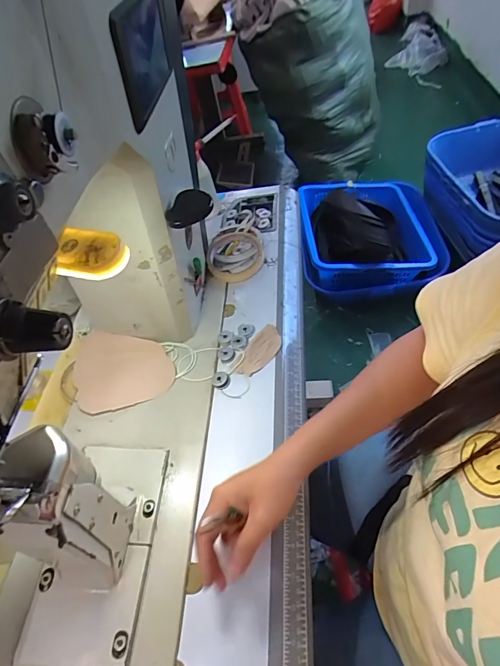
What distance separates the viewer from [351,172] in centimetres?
197.8

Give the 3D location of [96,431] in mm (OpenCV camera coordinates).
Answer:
(-186, 120, 476)

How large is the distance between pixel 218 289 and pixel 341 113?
1.477 metres

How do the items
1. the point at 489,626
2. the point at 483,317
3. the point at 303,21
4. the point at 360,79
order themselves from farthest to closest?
the point at 360,79
the point at 303,21
the point at 483,317
the point at 489,626

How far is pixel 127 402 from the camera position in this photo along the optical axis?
1.634 ft

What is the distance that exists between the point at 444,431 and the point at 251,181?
216.0cm

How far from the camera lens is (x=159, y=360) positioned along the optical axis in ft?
1.742

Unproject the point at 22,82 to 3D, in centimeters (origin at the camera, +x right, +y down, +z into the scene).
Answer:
(-11.9, -13.1, 20.6)

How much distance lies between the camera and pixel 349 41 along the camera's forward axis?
153.0 centimetres

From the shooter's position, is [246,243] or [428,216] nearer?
[246,243]

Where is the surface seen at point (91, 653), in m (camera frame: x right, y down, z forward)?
(-0.138, 0.279, 0.343)

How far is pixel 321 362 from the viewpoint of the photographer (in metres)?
1.423

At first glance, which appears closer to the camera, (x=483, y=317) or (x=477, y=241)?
(x=483, y=317)

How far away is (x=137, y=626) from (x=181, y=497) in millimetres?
116

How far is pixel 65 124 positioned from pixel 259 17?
70.30 inches

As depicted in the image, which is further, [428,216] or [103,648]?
[428,216]

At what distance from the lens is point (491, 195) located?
4.673 ft

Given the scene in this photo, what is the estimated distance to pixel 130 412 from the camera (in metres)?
0.493

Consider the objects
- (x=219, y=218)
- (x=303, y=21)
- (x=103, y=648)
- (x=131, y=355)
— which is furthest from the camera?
(x=303, y=21)

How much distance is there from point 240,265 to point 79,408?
325 millimetres

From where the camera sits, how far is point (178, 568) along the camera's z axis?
0.389m

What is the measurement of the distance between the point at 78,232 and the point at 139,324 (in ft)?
0.879

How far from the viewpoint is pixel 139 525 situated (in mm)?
403
